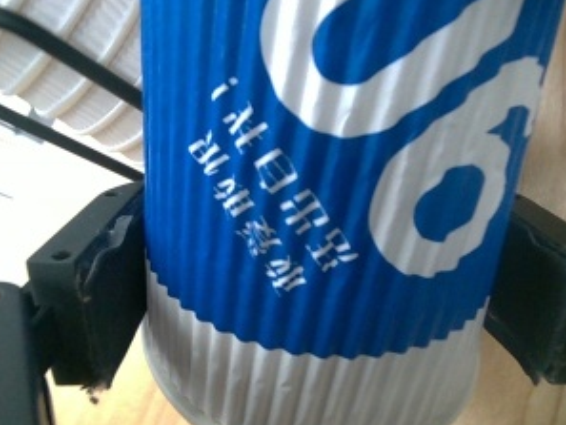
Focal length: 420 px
[INFO] camera-nearest of the cup seen at (326, 176) and pixel (40, 231): cup seen at (326, 176)
[INFO] camera-nearest of pixel (130, 359) and pixel (20, 265): pixel (130, 359)
[INFO] camera-nearest of pixel (252, 168) and pixel (136, 126): pixel (252, 168)
